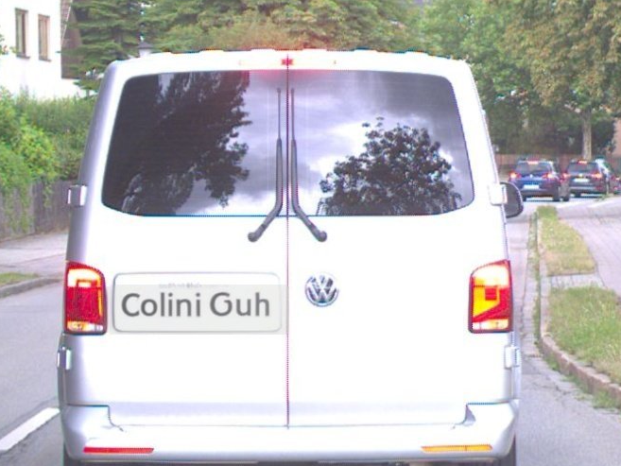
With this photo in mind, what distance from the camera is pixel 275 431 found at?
1231 centimetres

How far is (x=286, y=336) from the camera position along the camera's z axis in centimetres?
1242

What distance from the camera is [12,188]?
188 feet

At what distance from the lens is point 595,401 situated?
67.3 ft
